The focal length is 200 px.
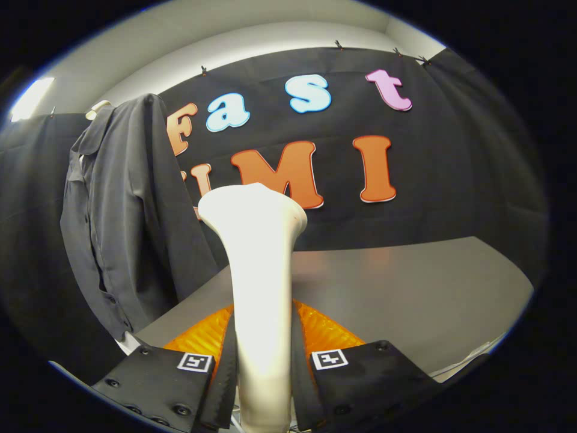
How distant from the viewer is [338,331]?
94 millimetres

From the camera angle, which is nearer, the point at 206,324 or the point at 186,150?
the point at 206,324

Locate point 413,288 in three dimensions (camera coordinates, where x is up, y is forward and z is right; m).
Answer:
(-0.106, 0.210, 0.172)

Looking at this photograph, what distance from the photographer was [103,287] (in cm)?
24.8

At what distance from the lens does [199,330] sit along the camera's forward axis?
8.8cm

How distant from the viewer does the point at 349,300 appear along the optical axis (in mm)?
219

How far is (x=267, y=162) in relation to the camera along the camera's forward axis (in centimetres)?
86.6

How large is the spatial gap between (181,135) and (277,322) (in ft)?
3.852

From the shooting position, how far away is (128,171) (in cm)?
18.9

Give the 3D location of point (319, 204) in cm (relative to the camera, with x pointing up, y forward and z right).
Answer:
(6.1, 88.1, 14.0)

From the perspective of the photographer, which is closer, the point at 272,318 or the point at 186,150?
the point at 272,318

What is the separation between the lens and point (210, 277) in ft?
1.063

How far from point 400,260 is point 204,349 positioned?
31.9 centimetres

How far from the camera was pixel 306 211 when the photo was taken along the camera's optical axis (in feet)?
2.956

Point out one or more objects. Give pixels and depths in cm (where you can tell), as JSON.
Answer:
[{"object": "white garment steamer", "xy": [259, 282], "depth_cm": 11.7}, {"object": "grey table", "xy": [403, 288], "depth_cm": 21.5}, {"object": "dark grey buttoned shirt", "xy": [127, 210], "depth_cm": 18.9}, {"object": "black cloth wall", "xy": [445, 198]}, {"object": "white hanger", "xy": [96, 107]}]

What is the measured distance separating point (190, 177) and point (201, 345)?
107.0 centimetres

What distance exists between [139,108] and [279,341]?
1.290ft

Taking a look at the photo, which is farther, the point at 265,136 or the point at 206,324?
the point at 265,136
